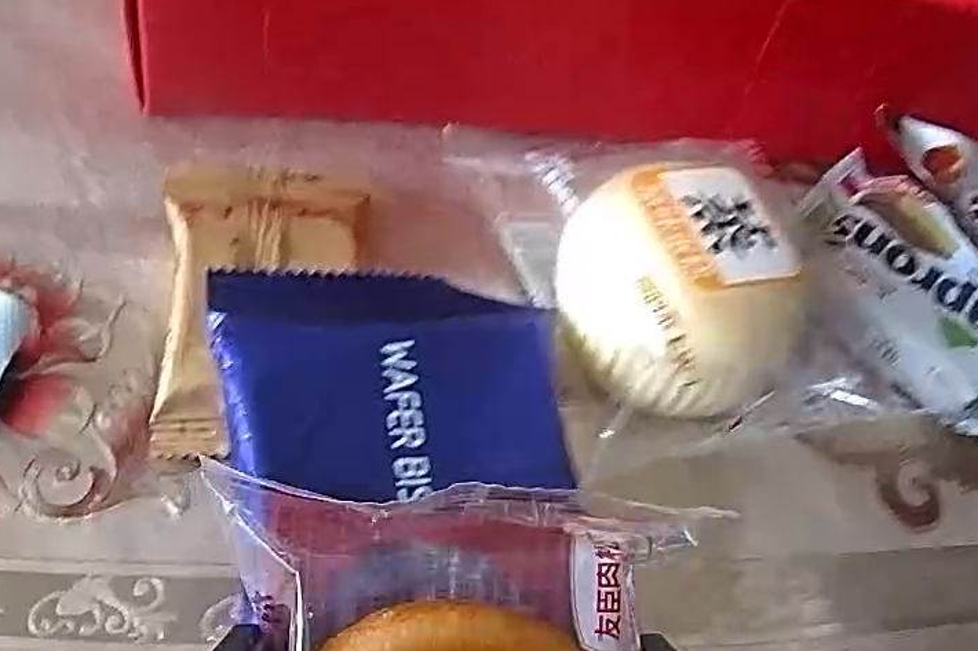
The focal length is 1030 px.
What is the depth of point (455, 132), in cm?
28.2
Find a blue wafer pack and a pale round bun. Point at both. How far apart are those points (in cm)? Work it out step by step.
Blue wafer pack: pixel (390, 386), depth ≈ 21.2 cm
Pale round bun: pixel (679, 288), depth ≈ 21.4 cm
Difference in the image plane ≈ 6.4 cm
Depth difference = 21.4 − 21.2 = 0.2 cm
Distance = √(difference in the image plane² + depth difference²) = √(6.4² + 0.2²) = 6.4 cm
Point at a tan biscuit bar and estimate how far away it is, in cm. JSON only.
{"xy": [252, 262], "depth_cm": 23.1}
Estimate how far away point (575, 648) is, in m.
0.133
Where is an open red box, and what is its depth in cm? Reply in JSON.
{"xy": [598, 13], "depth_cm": 24.9}
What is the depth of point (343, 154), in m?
0.271
